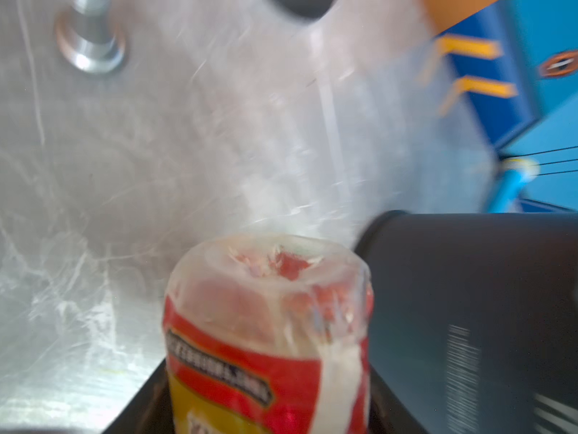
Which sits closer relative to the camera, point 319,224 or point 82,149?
point 82,149

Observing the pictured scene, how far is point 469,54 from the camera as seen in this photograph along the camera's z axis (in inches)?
16.03

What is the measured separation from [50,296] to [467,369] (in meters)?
0.245

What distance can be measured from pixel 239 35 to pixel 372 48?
0.587ft

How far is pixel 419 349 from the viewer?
0.621ft

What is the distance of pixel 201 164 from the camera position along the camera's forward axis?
16.3 cm

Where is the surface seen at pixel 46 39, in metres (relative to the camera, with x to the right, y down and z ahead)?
(-0.126, -0.086, 0.112)

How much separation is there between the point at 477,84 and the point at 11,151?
593 mm

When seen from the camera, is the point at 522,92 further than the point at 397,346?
Yes

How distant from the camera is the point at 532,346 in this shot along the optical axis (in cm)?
14.9

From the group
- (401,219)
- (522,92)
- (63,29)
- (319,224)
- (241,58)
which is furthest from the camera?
(522,92)

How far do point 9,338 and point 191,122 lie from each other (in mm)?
144

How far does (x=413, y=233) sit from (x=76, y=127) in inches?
10.57

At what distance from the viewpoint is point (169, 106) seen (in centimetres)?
15.0

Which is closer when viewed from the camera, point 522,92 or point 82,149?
point 82,149

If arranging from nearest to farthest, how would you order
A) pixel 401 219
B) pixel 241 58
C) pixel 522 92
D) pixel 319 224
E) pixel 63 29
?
pixel 63 29 < pixel 241 58 < pixel 319 224 < pixel 401 219 < pixel 522 92

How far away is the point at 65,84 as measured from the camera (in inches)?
4.61

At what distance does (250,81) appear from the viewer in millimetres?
188

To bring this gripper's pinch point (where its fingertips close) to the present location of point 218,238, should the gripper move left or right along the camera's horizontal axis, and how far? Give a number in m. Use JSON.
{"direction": "left", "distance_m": 0.041}

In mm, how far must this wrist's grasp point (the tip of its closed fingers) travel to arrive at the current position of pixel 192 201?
104

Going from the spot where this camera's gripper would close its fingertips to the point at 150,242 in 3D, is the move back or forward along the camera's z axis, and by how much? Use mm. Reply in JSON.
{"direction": "forward", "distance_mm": 48}

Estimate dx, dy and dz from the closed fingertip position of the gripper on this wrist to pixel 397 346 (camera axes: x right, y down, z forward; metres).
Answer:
(0.094, 0.045, 0.107)

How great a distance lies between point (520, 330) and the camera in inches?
6.10

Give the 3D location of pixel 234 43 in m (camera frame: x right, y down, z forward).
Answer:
(-0.042, -0.124, 0.180)

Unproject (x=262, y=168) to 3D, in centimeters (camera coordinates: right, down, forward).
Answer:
(-2.3, -3.7, 19.4)

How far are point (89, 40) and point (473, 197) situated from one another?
22.50 inches

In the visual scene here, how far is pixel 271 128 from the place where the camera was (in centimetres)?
20.0
